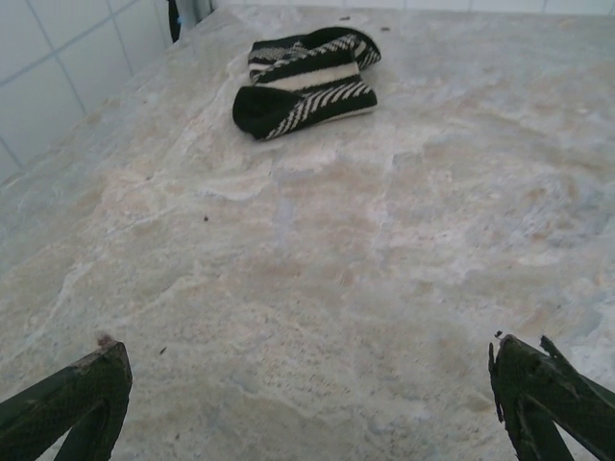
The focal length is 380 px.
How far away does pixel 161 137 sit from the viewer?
0.255m

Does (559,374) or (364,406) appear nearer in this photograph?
(559,374)

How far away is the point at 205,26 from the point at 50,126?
19.7 centimetres

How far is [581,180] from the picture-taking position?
0.680ft

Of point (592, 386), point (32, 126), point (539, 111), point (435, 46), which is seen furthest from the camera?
point (435, 46)

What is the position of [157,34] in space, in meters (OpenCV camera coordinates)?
(-0.176, -0.234, 0.441)

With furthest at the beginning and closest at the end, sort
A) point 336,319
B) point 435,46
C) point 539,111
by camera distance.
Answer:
point 435,46 > point 539,111 > point 336,319

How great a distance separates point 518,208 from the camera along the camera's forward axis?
0.636 ft

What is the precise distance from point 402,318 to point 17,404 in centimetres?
12.6

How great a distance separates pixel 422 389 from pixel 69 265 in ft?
0.546

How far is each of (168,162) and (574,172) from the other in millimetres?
240

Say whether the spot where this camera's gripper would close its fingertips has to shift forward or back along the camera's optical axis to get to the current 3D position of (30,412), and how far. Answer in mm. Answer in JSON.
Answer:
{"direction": "back", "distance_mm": 32}

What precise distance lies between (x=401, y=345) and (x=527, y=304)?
0.057 m

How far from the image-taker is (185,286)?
168 mm

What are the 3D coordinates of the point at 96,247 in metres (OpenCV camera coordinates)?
(-0.105, 0.007, 0.187)

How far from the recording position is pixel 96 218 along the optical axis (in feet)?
0.661

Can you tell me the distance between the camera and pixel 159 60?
349mm

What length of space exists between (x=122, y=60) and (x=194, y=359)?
0.368 meters

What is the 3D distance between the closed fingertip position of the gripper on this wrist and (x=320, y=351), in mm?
51

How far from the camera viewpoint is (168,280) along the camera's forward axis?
0.560ft

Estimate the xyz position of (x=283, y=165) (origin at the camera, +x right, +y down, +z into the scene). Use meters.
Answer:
(-0.013, -0.040, 0.227)

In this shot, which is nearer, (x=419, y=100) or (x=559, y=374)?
(x=559, y=374)

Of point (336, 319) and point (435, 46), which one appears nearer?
point (336, 319)

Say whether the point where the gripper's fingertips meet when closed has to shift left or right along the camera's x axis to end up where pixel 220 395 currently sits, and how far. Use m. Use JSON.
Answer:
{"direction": "left", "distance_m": 0.032}

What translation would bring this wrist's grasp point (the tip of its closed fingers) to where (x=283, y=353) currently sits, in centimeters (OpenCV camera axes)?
(-1.0, 1.4, 4.9)

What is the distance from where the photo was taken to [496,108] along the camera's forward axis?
0.264 m

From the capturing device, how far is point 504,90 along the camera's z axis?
0.281 m
